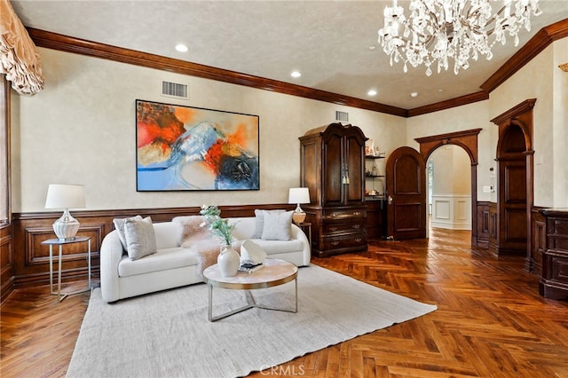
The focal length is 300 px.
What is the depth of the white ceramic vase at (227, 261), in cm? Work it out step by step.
Opposite edges: (228, 245), (228, 277)
Physical span ≈ 29.0 cm
Span in the image = 277 - 245 = 32 px
Depth = focal length · physical span / span in the image = 300 · 29.0 / 32 = 271.9 cm
